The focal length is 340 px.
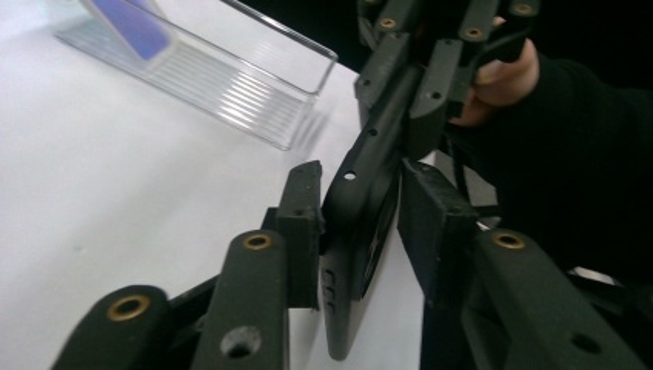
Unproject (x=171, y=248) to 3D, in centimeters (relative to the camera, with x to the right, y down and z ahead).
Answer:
(-10.9, 4.5, 23.4)

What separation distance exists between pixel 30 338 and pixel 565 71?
0.371 metres

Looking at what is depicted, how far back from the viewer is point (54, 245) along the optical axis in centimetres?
20.7

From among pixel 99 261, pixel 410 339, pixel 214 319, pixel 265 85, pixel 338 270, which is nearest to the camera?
pixel 214 319

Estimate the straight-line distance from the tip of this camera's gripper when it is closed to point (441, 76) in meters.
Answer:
0.054

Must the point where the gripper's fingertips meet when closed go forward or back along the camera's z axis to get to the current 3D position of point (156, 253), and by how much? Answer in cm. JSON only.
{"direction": "forward", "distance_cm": 11.6}

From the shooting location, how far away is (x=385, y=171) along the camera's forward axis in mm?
103

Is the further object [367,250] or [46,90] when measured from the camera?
[46,90]

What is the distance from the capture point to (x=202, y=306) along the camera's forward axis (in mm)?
67

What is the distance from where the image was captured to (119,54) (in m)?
0.331

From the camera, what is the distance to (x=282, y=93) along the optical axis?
396 millimetres

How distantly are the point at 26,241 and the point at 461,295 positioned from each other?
249 millimetres

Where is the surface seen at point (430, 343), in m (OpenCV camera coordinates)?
(0.084, 0.128, 0.270)

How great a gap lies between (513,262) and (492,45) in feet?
0.387

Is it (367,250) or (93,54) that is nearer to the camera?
(367,250)

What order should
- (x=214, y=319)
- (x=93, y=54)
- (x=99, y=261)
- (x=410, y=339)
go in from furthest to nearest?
(x=93, y=54) → (x=410, y=339) → (x=99, y=261) → (x=214, y=319)

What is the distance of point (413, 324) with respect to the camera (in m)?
0.272

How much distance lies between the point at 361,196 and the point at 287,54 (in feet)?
1.346

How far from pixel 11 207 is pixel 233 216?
0.456 feet

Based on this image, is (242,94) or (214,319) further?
(242,94)

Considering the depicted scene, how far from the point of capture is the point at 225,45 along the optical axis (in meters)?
0.414

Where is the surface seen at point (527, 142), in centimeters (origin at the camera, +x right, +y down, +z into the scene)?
(14.9, -3.2, 24.6)

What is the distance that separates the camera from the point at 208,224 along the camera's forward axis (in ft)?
0.843

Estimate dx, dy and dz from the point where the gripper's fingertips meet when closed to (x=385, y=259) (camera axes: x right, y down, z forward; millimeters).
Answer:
(44, 66, 192)

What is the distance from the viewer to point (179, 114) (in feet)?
1.031

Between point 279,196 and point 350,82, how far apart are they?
246 millimetres

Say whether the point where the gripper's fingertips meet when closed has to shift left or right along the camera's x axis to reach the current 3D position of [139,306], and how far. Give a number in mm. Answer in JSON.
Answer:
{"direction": "left", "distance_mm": 42}
